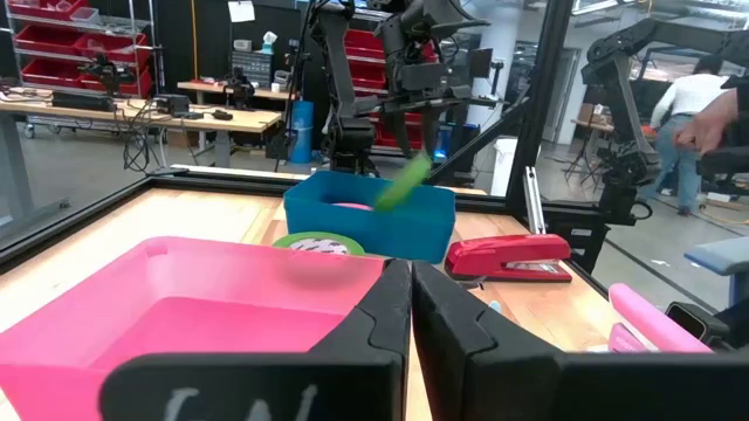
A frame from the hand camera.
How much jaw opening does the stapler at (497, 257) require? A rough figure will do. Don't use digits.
Sixty millimetres
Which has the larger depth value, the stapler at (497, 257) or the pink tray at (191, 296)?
The stapler
